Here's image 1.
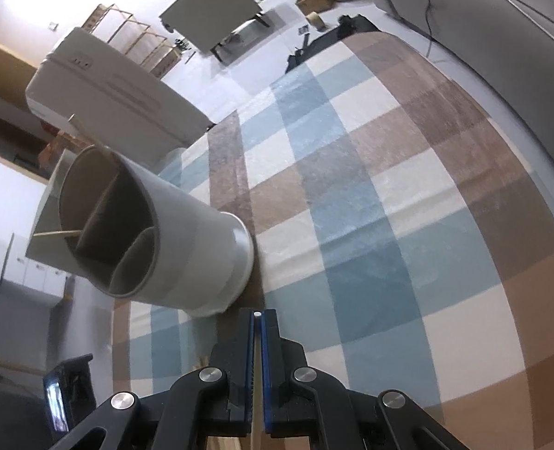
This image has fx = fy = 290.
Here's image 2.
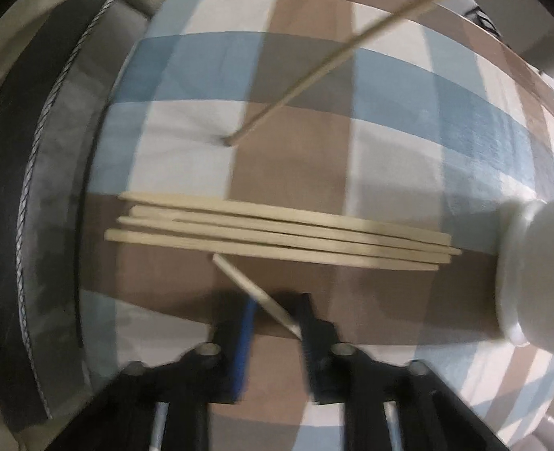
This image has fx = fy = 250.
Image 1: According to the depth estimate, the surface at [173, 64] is 213 centimetres from the camera.
